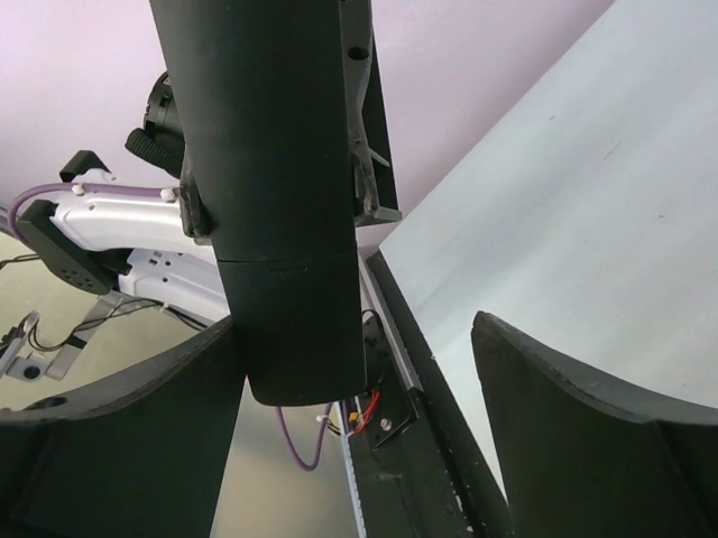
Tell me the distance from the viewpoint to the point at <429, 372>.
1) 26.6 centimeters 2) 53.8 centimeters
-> 2
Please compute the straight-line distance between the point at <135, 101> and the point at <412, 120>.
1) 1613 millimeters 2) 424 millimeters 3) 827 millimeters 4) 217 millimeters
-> 2
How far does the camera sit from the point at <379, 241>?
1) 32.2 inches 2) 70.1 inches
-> 1
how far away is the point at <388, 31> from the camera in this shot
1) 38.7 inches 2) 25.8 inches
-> 2
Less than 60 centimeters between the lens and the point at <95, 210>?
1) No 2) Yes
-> 2
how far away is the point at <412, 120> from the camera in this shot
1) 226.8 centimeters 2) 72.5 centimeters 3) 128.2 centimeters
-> 2
